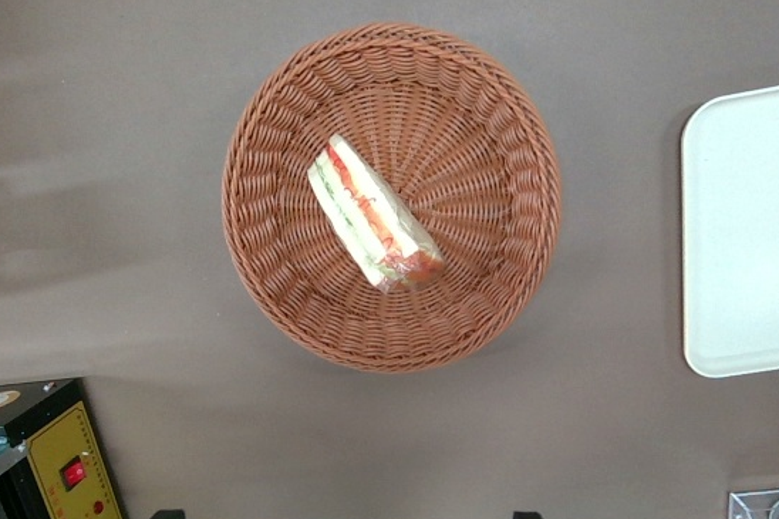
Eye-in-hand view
Q: How wide do my fingers need to spread to hold the sandwich near [371, 213]? Roughly is fine.
A: 2 inches.
